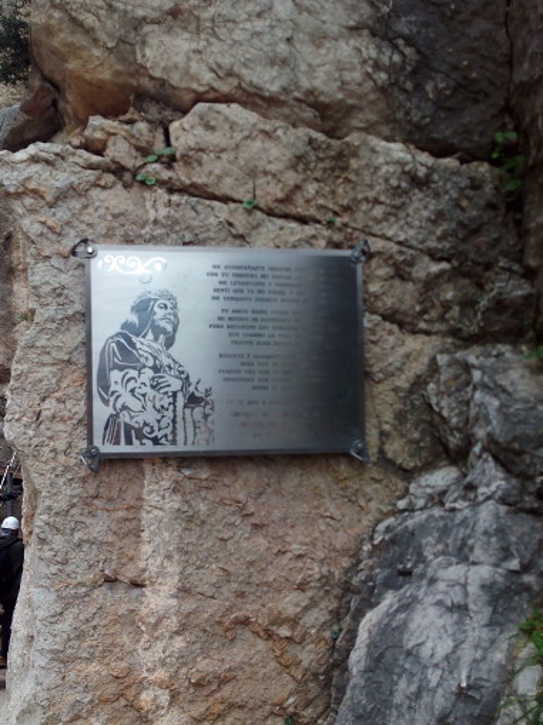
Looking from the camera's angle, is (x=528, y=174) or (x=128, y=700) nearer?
(x=128, y=700)

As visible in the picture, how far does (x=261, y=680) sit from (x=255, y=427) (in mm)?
987

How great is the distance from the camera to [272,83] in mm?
3354

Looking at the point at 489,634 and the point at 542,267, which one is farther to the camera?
the point at 542,267

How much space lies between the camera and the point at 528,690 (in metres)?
2.37

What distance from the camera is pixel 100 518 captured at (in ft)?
9.78

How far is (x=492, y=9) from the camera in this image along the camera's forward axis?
11.7 ft

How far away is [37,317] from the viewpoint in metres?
3.10

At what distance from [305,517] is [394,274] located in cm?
108

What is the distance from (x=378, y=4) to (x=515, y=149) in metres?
0.86

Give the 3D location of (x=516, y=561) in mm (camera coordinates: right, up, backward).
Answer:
(845, -686, -2706)

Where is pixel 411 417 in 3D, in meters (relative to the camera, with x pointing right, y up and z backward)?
(0.58, -0.23, -3.30)

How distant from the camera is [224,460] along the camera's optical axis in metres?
3.11

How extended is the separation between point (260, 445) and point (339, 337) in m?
0.55

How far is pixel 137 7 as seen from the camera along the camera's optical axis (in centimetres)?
326

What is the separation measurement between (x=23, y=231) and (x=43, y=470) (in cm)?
95

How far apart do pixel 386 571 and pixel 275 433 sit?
2.25 feet

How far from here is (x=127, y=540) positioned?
299 cm

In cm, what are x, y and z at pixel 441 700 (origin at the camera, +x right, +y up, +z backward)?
(55, -110, -252)

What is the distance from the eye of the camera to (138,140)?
130 inches

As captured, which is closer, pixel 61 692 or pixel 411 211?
pixel 61 692
